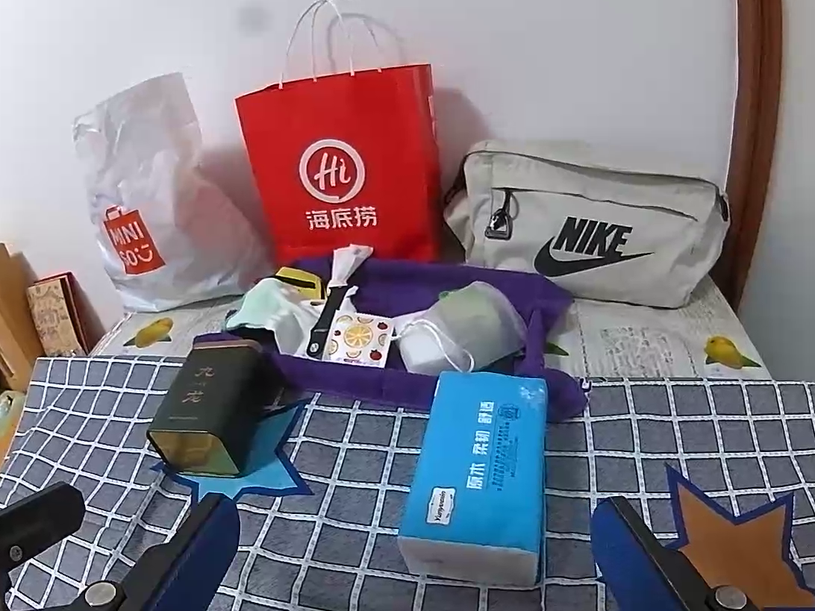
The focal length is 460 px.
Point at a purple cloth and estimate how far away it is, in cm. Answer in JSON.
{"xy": [391, 286], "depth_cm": 58.0}
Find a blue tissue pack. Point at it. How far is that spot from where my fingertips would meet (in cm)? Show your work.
Where the fingertips would meet: pixel (419, 498), depth ≈ 12.9 cm
Blue tissue pack: pixel (474, 505), depth ≈ 27.6 cm
Forward = object depth − fingertip depth = 27.6 − 12.9 = 14.7 cm
Right of the fingertips ≈ 3.5 cm
Down from the fingertips ≈ 4.7 cm
Distance = √(forward² + right² + down²) = √(14.7² + 3.5² + 4.7²) = 15.8 cm
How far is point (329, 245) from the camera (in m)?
0.59
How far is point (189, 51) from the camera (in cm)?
51.1
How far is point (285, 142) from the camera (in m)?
0.50
